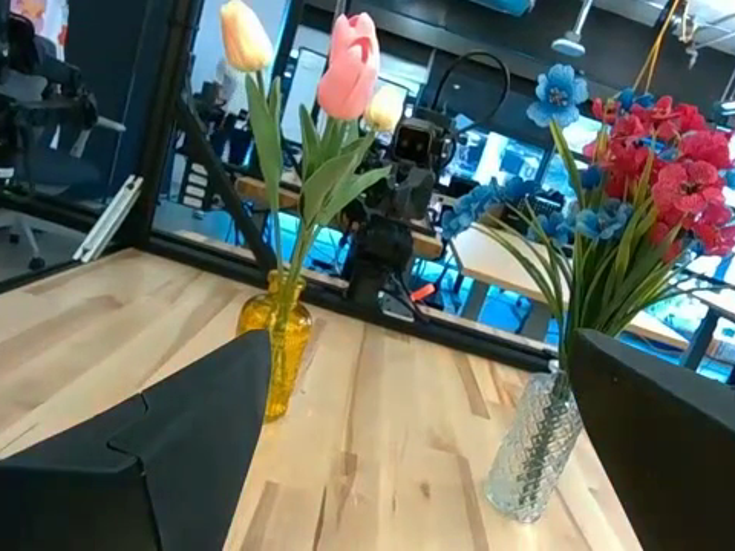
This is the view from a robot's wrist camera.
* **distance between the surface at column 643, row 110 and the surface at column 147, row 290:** 57.4 centimeters
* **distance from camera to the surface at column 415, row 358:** 69.3 centimeters
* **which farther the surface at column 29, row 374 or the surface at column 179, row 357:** the surface at column 179, row 357
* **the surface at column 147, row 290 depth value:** 63.7 centimeters
